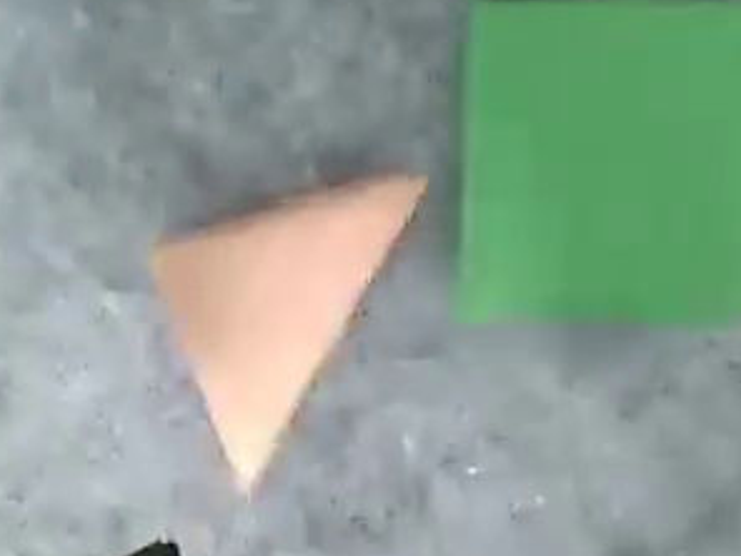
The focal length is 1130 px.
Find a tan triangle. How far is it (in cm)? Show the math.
Location: (274, 304)
Endpoints: (171, 238), (342, 337)
Size in the image = sqrt((342 - 171)^2 + (337 - 238)^2) = 198 px
Physical size: about 2.5 cm
Depth = focal length * physical size / size in the image = 1130 * 2.5 / 198 = 14.3 cm
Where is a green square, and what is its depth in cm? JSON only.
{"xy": [629, 161], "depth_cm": 12.8}
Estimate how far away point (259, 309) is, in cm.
14.4
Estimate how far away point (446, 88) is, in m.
0.135
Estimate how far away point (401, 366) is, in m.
0.148
